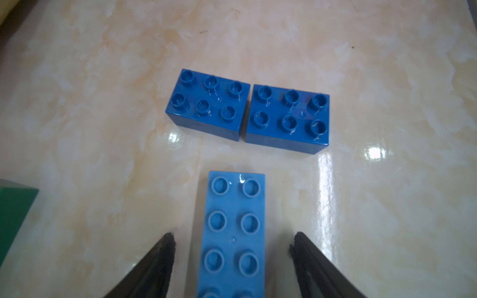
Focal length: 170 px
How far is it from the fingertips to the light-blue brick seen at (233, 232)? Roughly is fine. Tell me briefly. Measured from the fingertips, the light-blue brick seen at (233, 232) is 2 centimetres away.
